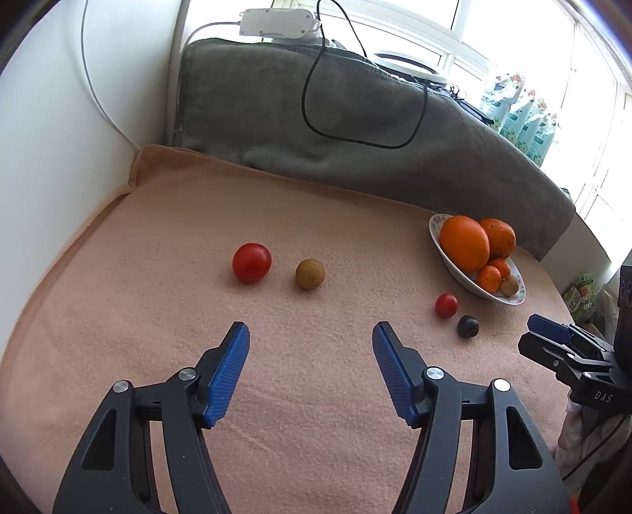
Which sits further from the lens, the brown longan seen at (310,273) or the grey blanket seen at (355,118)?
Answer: The grey blanket
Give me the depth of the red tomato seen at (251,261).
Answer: About 19 cm
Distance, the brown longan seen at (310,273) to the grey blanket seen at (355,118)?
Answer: About 21 cm
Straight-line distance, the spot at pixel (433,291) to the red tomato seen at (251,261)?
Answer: About 19 cm
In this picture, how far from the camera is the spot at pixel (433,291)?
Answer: About 24 cm
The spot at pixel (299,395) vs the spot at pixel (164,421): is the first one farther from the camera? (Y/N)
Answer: Y
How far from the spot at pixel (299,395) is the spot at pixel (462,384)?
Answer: About 10 cm
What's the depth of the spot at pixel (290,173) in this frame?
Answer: About 32 cm
